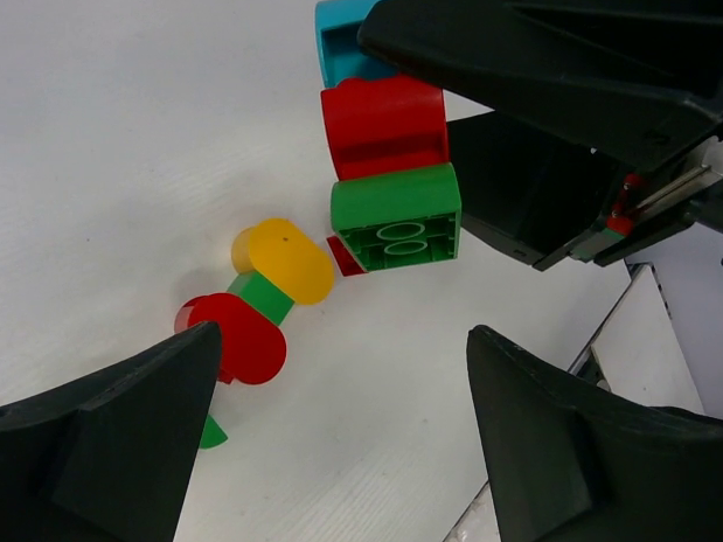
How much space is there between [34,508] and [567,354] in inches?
19.92

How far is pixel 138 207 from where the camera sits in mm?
261

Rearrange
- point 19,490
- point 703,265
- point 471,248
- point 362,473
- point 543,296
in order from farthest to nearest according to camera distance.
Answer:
point 703,265, point 543,296, point 471,248, point 362,473, point 19,490

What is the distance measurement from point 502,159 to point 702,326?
614 mm

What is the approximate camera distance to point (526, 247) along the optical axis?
0.567 feet

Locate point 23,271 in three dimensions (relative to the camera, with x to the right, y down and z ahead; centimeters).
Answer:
(-17.1, 0.0, 22.7)

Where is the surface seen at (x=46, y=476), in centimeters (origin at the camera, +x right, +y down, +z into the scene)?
(-4.8, 3.1, 6.7)

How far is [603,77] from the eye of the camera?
0.102 meters

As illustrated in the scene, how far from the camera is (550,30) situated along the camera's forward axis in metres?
0.106

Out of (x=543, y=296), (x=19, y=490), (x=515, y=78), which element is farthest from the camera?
(x=543, y=296)

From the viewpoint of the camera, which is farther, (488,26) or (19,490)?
(488,26)

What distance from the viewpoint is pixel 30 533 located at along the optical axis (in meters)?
0.067

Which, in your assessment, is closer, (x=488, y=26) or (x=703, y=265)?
(x=488, y=26)

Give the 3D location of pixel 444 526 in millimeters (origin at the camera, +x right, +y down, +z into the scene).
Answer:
(68, 211, 370)

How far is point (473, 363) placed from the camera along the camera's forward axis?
5.54 inches

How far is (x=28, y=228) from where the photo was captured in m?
0.230

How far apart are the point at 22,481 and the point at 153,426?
3.9 centimetres

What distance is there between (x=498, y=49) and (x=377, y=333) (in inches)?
10.40

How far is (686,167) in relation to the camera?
11.0 centimetres

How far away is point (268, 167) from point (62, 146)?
0.389 ft

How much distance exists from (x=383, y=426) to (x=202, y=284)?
172 mm

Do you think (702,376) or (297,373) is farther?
(702,376)

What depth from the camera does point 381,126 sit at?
0.376 feet
